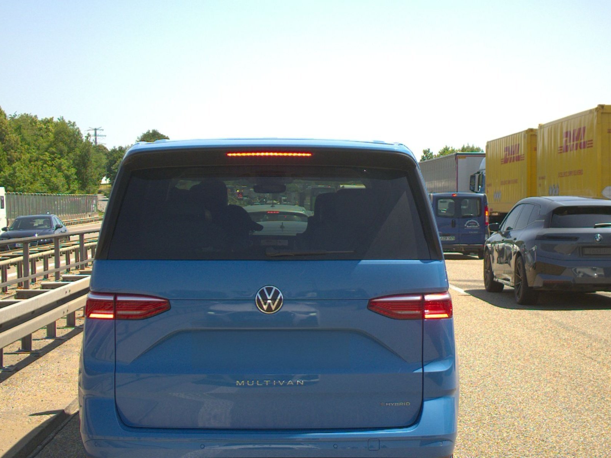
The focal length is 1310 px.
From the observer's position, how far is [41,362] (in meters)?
12.1

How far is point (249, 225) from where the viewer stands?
6548 mm

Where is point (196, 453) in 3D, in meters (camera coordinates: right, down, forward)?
(-0.50, 1.03, 6.00)

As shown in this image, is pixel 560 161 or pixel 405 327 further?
pixel 560 161

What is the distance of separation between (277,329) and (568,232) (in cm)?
1420

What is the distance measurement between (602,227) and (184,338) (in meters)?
14.5

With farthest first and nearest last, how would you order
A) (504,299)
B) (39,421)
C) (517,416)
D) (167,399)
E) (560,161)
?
(560,161) → (504,299) → (517,416) → (39,421) → (167,399)

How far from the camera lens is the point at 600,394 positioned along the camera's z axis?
1083 centimetres

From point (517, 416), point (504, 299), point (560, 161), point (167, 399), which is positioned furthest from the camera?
point (560, 161)

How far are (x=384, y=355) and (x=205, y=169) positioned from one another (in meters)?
1.20

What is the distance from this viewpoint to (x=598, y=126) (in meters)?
33.8

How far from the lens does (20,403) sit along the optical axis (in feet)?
31.7

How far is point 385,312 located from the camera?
609 centimetres

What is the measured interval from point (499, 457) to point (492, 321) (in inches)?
373

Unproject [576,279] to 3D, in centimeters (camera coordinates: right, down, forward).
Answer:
(403, 74, 1944)

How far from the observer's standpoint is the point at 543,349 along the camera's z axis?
14070 millimetres

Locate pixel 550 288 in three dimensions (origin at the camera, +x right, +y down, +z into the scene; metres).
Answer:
(3.69, 0.89, 19.73)

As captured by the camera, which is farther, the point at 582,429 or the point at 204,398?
the point at 582,429

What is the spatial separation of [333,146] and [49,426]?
333 cm

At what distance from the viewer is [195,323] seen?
19.9 ft

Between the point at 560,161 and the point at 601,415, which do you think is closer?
the point at 601,415

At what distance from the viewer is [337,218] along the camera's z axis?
618 cm

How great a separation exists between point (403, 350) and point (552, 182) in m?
34.0
